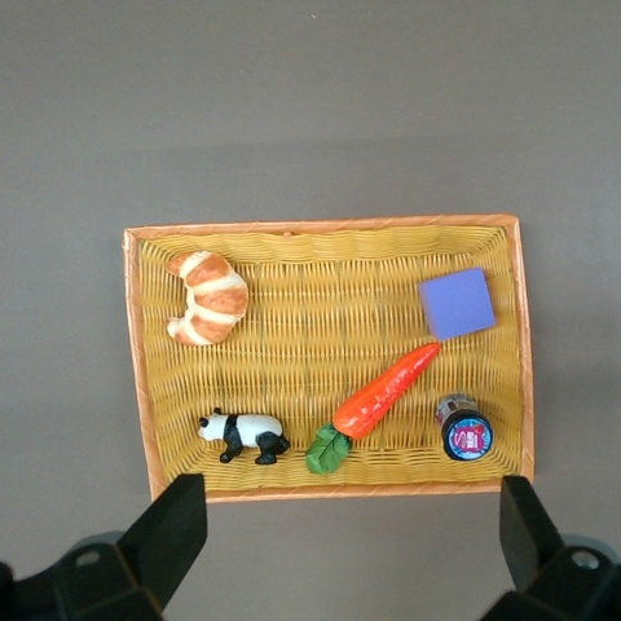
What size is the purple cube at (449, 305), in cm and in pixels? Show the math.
Real size: about 6.4 cm
Edge pixels: (425, 312), (488, 295)
Size in pixels = sqrt((488 - 425)^2 + (312 - 295)^2) = 65 px
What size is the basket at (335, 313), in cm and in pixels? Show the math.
Real size: about 39.7 cm
Edge pixels: (134, 365), (529, 351)
Size in pixels = sqrt((529 - 134)^2 + (365 - 351)^2) = 395 px
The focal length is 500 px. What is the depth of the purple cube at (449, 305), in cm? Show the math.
Distance = focal length * real size / size in pixels = 500 * 6.4 / 65 = 49.2 cm
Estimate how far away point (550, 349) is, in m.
0.574
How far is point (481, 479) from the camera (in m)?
0.523
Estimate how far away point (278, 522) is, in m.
0.580
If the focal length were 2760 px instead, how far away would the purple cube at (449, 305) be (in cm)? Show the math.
Distance = focal length * real size / size in pixels = 2760 * 6.4 / 65 = 271.8 cm
